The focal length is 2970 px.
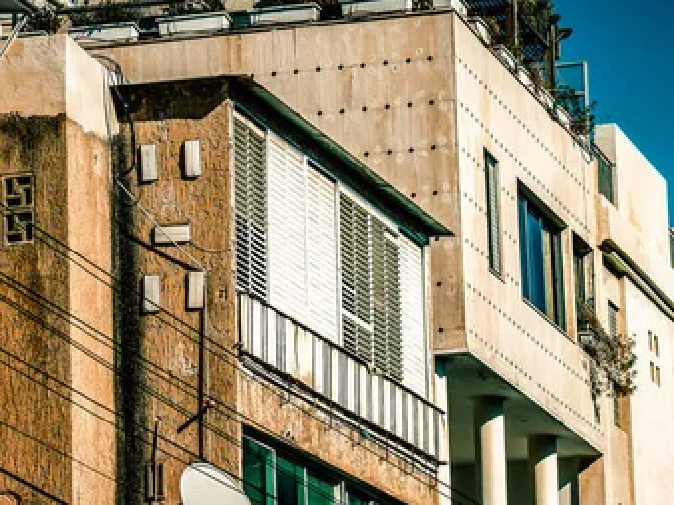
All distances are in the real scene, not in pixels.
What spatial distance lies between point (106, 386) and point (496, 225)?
11752mm

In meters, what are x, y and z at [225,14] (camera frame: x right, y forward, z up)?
(-1.66, 44.39, 3.55)

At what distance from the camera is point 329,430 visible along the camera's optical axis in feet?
119

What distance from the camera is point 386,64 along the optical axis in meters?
43.2

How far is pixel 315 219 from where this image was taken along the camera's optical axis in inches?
1441

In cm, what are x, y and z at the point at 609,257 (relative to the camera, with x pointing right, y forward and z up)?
(478, 5207, -9)

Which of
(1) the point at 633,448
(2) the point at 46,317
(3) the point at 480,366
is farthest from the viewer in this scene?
(1) the point at 633,448

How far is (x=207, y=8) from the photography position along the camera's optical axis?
46.6 meters

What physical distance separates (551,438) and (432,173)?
7155mm

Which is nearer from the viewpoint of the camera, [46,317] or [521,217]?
[46,317]

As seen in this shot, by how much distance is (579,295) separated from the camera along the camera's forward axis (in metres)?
49.5

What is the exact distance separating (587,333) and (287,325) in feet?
48.6

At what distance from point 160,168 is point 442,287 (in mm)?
8343

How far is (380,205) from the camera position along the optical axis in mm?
39066

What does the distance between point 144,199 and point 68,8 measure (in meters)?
10.6

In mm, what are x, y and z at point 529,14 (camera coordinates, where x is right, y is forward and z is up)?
(3150, 48548, 3881)

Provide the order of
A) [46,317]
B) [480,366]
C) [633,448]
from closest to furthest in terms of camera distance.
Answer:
[46,317] → [480,366] → [633,448]

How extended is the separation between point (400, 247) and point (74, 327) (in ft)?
24.9

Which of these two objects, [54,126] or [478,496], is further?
[478,496]

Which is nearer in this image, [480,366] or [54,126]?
[54,126]

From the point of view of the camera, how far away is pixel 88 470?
3315cm

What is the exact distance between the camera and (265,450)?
34550mm

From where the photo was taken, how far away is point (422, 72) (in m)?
43.0
